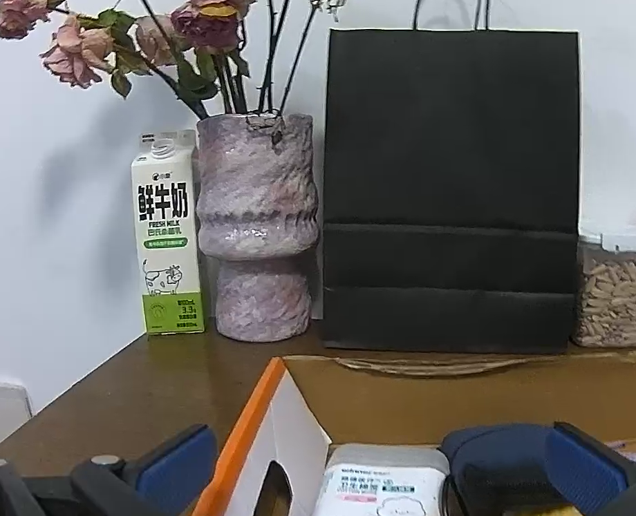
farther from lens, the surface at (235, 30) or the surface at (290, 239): The surface at (290, 239).
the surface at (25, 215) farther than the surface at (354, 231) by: 22 cm.
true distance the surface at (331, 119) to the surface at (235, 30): 14 cm.
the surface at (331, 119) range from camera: 51 cm.
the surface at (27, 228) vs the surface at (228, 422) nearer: The surface at (228, 422).
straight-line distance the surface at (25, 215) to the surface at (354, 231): 56 cm.
